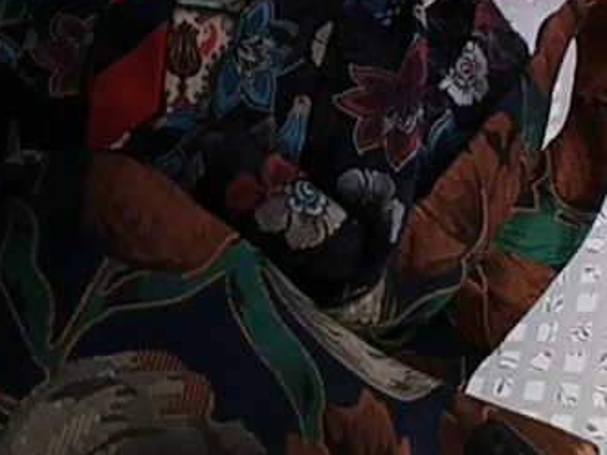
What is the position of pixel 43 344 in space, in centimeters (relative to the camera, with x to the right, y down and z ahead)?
(-4.3, 2.0, 9.7)

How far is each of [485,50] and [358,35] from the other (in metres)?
0.049

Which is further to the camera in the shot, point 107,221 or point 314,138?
point 314,138

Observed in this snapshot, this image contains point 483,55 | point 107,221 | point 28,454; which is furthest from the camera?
point 483,55

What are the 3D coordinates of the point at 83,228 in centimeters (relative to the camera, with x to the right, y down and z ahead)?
(-4.0, 0.1, 10.9)

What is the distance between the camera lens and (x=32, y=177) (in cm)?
11.5

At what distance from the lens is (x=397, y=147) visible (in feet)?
0.514

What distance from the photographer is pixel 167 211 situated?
11.8 centimetres

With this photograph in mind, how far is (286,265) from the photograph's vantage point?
0.143m

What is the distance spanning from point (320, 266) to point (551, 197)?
0.104 metres

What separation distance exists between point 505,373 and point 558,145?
84 mm

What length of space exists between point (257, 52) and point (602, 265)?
0.133 m

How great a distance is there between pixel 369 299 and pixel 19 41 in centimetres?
13.3

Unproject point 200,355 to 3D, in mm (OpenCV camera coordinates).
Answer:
(-18, 22, 107)

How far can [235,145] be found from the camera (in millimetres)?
144

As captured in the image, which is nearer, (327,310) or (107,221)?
(107,221)

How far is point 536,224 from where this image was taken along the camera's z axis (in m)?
0.204

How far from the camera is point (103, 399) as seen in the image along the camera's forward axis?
0.313 ft

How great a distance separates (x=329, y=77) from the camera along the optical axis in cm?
17.0

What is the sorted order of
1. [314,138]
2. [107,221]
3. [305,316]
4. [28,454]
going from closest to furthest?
1. [28,454]
2. [107,221]
3. [305,316]
4. [314,138]

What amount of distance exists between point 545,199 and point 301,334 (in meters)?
0.120

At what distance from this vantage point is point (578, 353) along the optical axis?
0.190m
